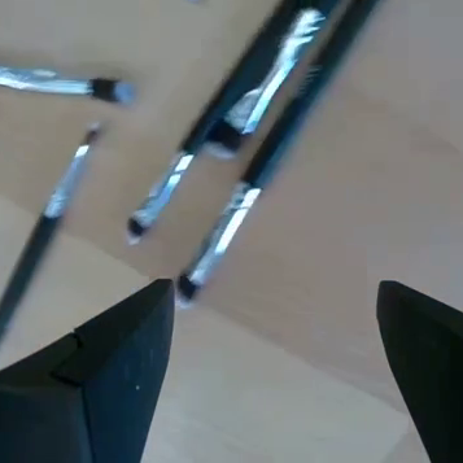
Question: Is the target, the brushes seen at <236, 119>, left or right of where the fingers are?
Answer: left

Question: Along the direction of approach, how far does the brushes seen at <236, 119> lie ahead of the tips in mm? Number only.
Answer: 47

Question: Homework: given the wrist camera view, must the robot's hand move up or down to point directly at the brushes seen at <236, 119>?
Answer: up

